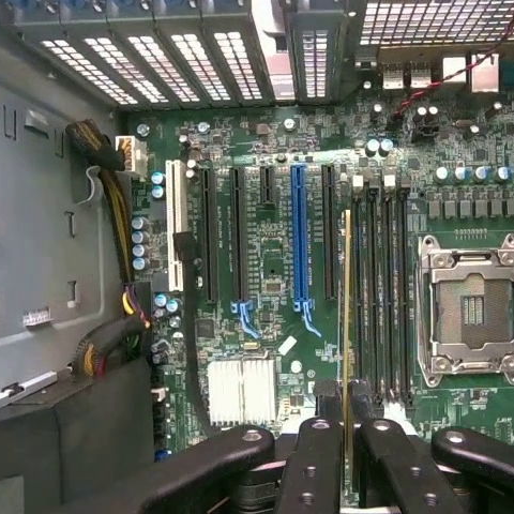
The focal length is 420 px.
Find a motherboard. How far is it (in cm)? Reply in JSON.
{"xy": [477, 327], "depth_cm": 28.4}
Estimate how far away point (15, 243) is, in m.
0.188
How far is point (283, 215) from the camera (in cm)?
28.8
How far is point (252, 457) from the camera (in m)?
0.093
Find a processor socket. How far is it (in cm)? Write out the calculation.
Position in the image: (471, 291)
Endpoints: (471, 248), (474, 373)
Apparent span = sqrt((474 - 471)^2 + (373 - 248)^2) = 125 px
Physical span: about 8.3 cm
Depth = focal length * physical span / apparent span = 420 * 8.3 / 125 = 27.9 cm
